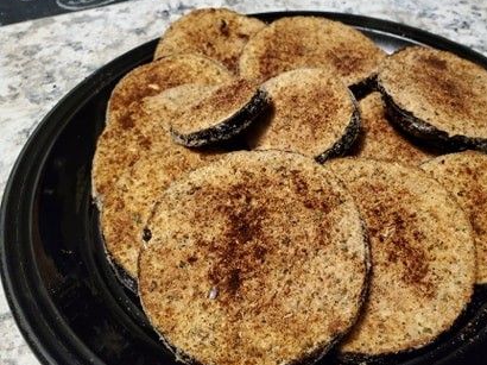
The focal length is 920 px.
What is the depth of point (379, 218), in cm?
37.4
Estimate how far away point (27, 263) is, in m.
0.368
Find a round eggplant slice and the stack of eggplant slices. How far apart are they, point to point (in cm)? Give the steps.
Round eggplant slice: pixel (253, 265), depth ≈ 34.9 cm
Stack of eggplant slices: pixel (307, 194), depth ≈ 36.5 cm
Offset across the image ≈ 3.4 cm
Depth offset = 36.5 − 34.9 = 1.6 cm
Total distance = √(offset across the image² + depth offset²) = √(3.4² + 1.6²) = 3.8 cm
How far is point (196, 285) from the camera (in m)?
0.351
